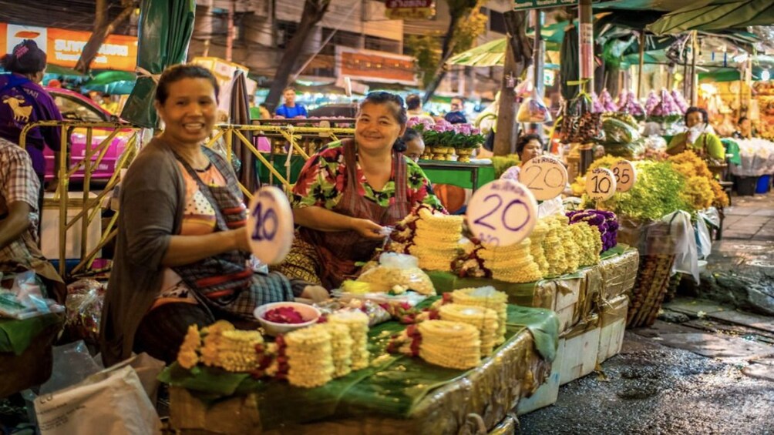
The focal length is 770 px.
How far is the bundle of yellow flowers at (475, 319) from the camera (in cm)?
274.5
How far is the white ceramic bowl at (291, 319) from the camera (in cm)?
272.9
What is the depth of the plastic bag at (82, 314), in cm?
441.0
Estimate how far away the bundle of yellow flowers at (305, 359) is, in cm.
239.3
